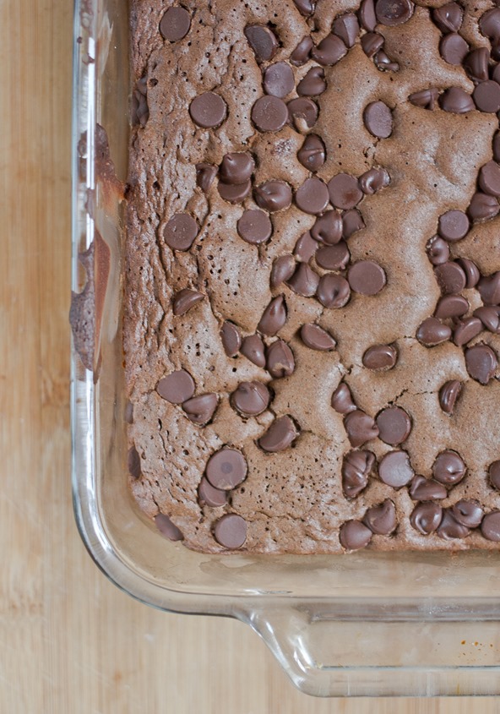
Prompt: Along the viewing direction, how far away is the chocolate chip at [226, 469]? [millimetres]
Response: Depth: 272mm.

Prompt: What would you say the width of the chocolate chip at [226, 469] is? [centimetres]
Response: roughly 1.1cm

